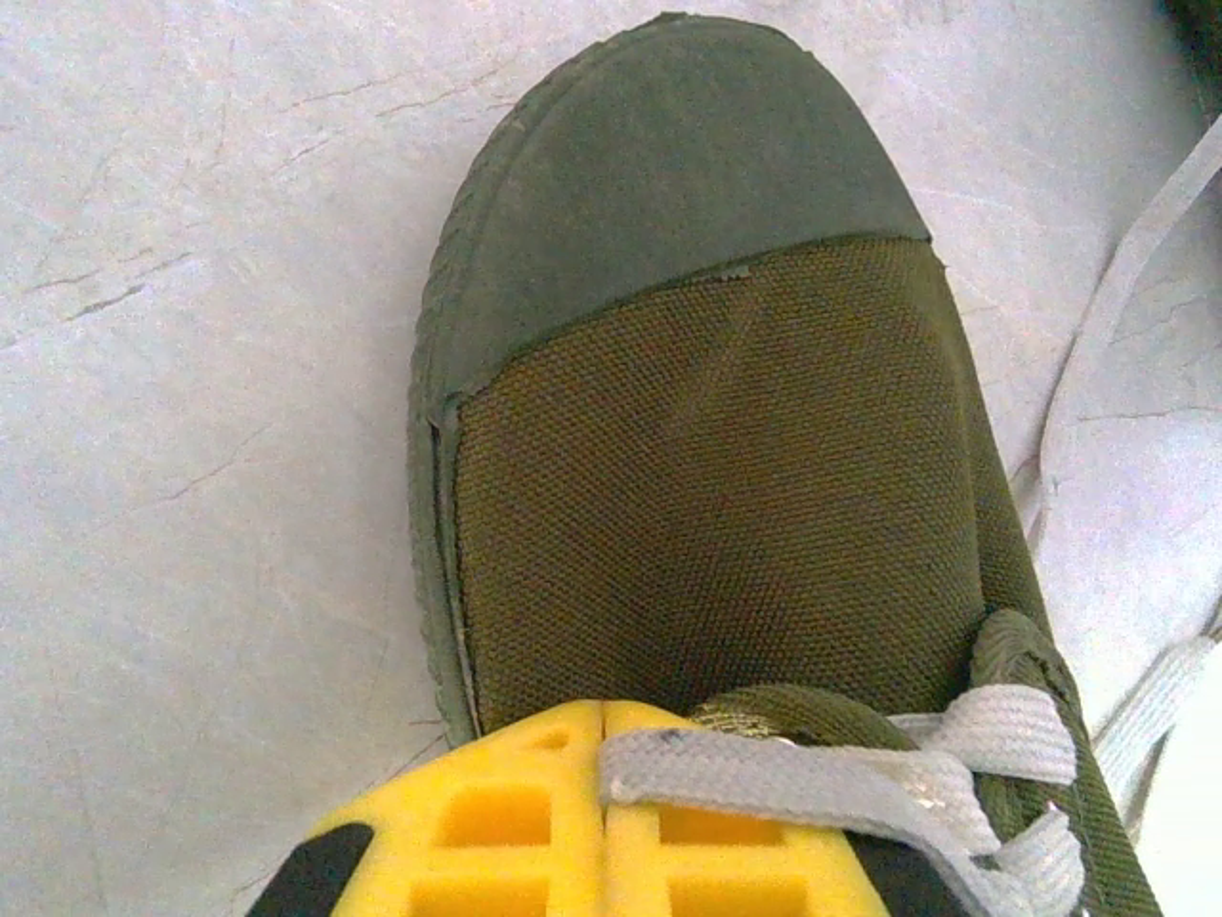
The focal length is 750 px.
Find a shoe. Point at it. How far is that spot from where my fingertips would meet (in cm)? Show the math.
Where the fingertips would meet: pixel (606, 744), depth ≈ 9.3 cm
Shoe: pixel (711, 495), depth ≈ 9.7 cm
Ahead = object depth - fingertip depth = 9.7 - 9.3 = 0.4 cm
Right of the fingertips ≈ 1.4 cm
Down from the fingertips ≈ -3.1 cm
Total distance = √(ahead² + right² + down²) = √(0.4² + 1.4² + (-3.1)²) = 3.4 cm
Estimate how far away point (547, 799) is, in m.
0.069
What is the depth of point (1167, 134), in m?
0.222
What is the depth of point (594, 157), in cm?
9.5
